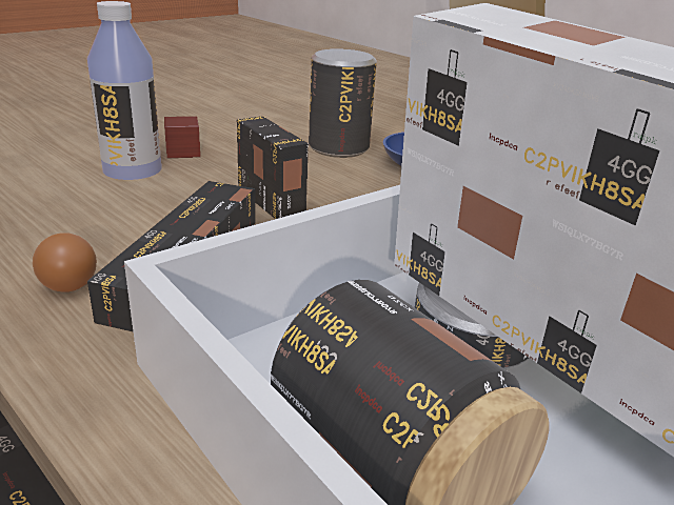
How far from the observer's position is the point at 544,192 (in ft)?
1.02

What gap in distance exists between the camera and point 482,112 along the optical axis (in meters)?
0.33

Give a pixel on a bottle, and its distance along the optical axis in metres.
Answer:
(123, 97), 0.599 metres

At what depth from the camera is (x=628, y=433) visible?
35.8 cm

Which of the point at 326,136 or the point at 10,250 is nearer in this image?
the point at 10,250

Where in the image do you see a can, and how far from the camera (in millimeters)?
(341, 102), 693 millimeters

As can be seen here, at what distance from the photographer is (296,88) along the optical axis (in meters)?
0.98

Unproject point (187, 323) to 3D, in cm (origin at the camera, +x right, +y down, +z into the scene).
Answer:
(-7.3, 3.5, 30.7)

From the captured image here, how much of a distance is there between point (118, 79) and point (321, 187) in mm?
222

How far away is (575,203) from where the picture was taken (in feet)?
0.98

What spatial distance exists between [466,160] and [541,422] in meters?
0.15

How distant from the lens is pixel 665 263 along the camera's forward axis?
0.27 metres

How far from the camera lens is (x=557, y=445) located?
0.35 metres

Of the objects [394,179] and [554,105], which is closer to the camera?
[554,105]

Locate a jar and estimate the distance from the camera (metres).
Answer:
(408, 401), 0.258 metres

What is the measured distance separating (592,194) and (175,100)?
723 mm

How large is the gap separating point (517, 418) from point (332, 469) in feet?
0.26

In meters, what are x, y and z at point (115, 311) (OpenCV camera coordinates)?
(-0.148, 0.040, 0.415)

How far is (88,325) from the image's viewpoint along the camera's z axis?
42.4cm

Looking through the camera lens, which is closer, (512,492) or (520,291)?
(512,492)

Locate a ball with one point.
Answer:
(64, 262)
